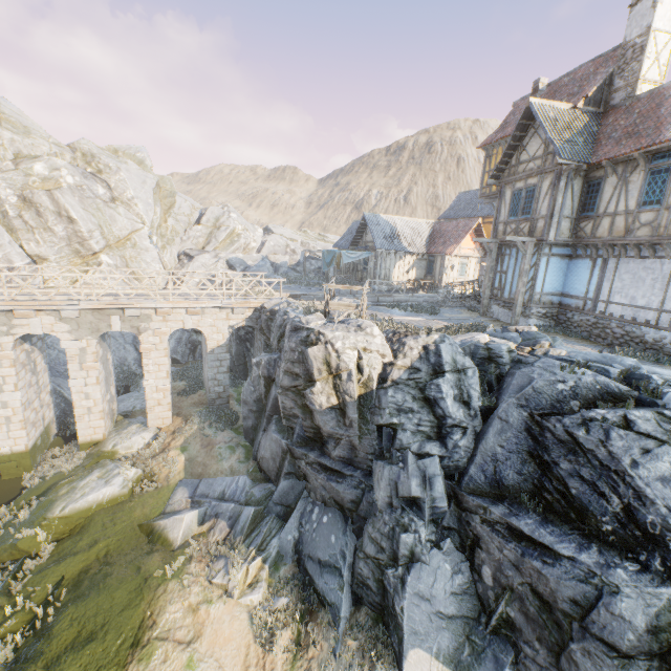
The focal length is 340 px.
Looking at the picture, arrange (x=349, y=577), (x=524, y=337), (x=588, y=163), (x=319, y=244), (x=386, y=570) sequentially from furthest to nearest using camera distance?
(x=319, y=244)
(x=588, y=163)
(x=524, y=337)
(x=349, y=577)
(x=386, y=570)

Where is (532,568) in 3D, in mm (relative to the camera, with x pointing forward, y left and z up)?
(7707, -4516, -5359)

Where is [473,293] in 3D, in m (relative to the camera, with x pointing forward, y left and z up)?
(20.72, -8.51, 2.62)

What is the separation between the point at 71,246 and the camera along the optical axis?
27000 millimetres

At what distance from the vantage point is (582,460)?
8.18 m

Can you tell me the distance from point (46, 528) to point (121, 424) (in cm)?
773

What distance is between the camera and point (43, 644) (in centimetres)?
877

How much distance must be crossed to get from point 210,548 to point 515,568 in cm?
934

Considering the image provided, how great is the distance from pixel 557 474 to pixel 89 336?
1872 cm

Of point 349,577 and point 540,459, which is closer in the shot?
point 540,459

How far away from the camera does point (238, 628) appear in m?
9.34

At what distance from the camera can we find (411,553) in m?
9.34

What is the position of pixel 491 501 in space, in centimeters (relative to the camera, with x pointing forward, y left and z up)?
(897, -416, -444)

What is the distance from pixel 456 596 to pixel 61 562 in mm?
12272

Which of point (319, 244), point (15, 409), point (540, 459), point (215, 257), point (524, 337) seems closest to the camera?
point (540, 459)

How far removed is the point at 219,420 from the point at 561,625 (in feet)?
50.4

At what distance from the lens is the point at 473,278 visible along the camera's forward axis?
99.6 feet

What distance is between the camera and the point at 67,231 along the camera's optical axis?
26.8 metres

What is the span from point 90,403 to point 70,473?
314cm

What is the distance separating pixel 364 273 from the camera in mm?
30734

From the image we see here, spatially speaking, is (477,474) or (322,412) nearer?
(477,474)

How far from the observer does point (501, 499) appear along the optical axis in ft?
29.7

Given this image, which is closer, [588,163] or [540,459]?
[540,459]
